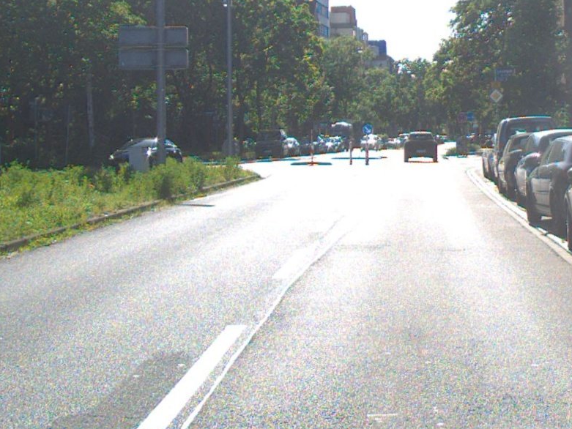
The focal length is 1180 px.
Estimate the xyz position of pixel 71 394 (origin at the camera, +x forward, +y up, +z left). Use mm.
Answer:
(7168, -989, 1231)

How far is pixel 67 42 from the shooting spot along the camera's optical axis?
193 ft

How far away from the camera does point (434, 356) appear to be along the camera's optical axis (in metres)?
8.25

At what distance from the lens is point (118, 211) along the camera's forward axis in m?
21.4

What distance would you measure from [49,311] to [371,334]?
295 centimetres

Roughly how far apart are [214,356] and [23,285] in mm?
4556

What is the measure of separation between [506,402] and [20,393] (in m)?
2.81

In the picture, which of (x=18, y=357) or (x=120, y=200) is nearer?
(x=18, y=357)

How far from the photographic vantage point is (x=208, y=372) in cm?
782

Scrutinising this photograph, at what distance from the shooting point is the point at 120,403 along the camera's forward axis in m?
7.08

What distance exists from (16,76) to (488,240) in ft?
149

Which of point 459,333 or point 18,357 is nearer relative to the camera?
point 18,357

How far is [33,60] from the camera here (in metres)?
58.5

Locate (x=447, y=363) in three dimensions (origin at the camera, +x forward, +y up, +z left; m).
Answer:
(8.03, -0.96, -1.09)

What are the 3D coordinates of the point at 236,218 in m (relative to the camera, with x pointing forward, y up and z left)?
(21.29, -0.07, 0.86)

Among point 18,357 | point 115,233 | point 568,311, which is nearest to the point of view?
point 18,357

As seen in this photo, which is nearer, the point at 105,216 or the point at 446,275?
the point at 446,275

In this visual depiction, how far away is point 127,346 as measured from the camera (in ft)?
28.6

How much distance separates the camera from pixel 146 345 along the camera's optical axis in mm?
8933

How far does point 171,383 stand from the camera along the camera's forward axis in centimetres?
749

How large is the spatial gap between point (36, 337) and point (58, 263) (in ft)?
16.7

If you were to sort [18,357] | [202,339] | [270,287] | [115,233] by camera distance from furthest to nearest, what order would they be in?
[115,233] > [270,287] > [202,339] > [18,357]

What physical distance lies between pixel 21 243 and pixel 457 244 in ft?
19.0
